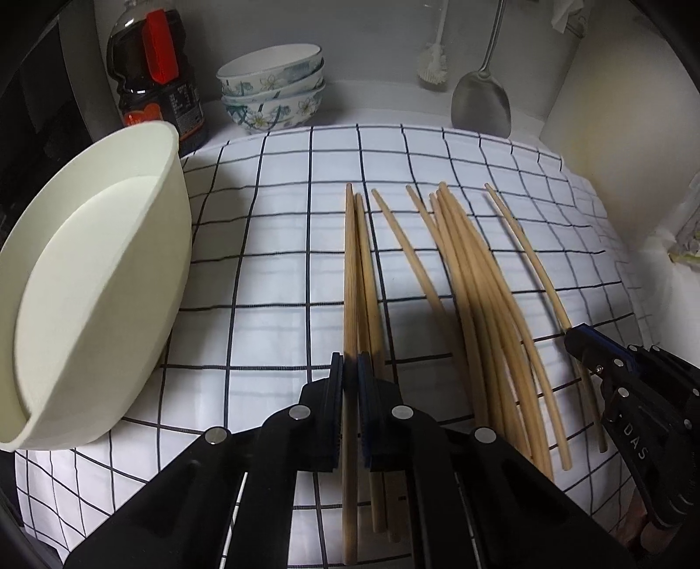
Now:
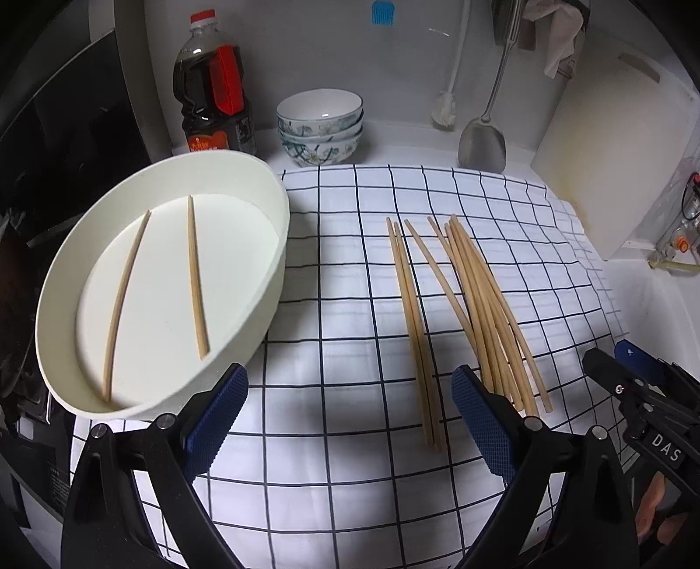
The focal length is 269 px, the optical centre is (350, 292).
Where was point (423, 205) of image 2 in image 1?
[401, 172]
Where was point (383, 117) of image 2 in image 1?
[358, 76]
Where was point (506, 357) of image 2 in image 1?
[514, 395]
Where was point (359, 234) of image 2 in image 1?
[304, 211]
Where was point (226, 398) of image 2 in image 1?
on the gripper
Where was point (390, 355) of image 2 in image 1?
hidden
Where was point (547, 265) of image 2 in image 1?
[570, 255]
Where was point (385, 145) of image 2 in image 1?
[360, 108]
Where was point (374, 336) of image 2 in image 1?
[305, 365]
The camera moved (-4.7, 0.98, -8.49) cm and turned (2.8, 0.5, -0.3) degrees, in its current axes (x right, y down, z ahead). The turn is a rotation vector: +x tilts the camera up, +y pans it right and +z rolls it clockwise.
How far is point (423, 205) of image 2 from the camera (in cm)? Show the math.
Same point in image 1: (401, 172)
Lens distortion: too large to triangulate
Depth: about 32.2 cm
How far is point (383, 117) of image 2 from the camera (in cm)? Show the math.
Same point in image 1: (358, 76)
Lens distortion: too large to triangulate
Depth: about 38.1 cm
